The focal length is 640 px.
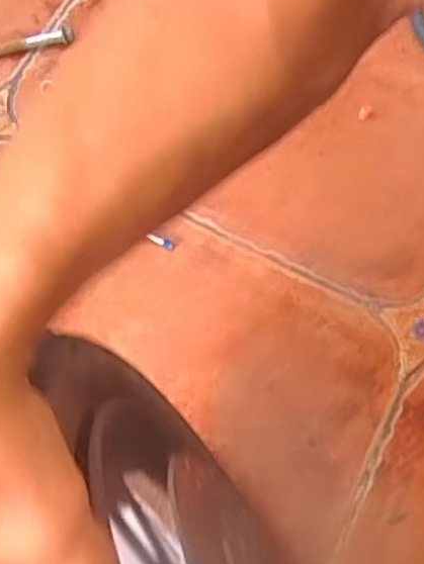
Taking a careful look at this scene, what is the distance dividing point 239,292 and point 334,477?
6.90 inches

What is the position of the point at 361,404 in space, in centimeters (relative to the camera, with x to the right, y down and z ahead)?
(13.0, 10.4, 57.7)

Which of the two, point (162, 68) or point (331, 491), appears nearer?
point (162, 68)

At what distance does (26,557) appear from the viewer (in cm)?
20.6

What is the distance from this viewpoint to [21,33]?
67.7 centimetres

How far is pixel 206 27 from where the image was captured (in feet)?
0.639

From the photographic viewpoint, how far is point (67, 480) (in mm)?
214

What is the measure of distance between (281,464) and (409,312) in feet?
0.572

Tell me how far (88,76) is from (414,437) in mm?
472

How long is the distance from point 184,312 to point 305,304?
112mm

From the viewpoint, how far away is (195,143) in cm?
20.0

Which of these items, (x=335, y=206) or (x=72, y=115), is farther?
(x=335, y=206)

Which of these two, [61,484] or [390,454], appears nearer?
[61,484]

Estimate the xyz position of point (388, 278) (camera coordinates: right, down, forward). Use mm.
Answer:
(163, -5, 596)

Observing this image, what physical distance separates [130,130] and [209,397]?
41.9 cm

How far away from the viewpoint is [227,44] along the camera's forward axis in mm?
196

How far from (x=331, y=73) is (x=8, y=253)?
12.9 cm

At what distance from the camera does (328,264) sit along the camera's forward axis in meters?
0.603

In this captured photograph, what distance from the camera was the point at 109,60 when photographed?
195 mm

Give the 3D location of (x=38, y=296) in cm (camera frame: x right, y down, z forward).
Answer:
(-5.2, 0.4, 19.3)

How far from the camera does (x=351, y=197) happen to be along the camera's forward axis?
0.606 metres
